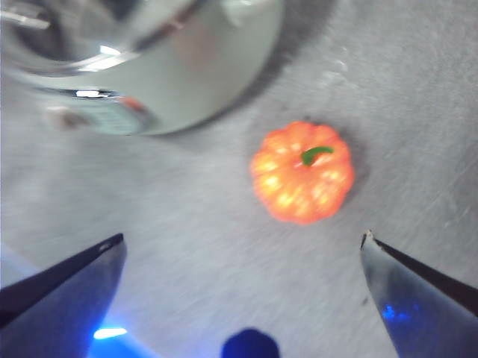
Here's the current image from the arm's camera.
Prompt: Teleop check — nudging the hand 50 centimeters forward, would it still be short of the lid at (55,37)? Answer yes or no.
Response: no

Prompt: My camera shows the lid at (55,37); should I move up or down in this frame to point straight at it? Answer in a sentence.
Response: Head up to aim at the lid at (55,37).

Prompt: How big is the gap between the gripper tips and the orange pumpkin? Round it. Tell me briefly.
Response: Looks like 14 centimeters.

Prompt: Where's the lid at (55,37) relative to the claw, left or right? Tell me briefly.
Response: Left!

